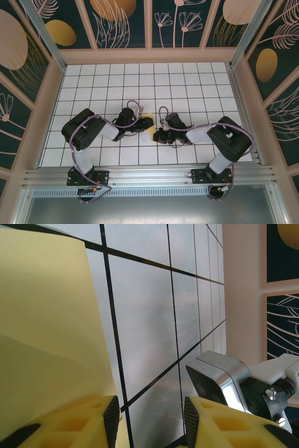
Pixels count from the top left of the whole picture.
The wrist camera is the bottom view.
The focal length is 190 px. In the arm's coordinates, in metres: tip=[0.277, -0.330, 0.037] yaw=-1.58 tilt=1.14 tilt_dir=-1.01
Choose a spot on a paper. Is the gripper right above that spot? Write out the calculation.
Paper: pixel (47, 317)
Where the gripper would land: (108, 396)
Error right in the image ≈ -0.038 m
Error up in the image ≈ 0.042 m
Image right, in the arm's axes = (cos(yaw), sin(yaw)) = (cos(-1.58), sin(-1.58)) = (-0.009, -1.000)
Image up, in the arm's axes = (-sin(yaw), cos(yaw)) = (1.000, -0.009)
Move = error right × image right + error up × image up = -0.038 × (-0.009, -1.000) + 0.042 × (1.000, -0.009) = (0.042, 0.038) m
Goal = tip + move = (0.277, -0.330) + (0.042, 0.038) = (0.319, -0.292) m
Length of the move = √(0.042² + 0.038²) = 0.057 m
Lined up (within 0.02 m)? 0.057 ≥ 0.02, so no
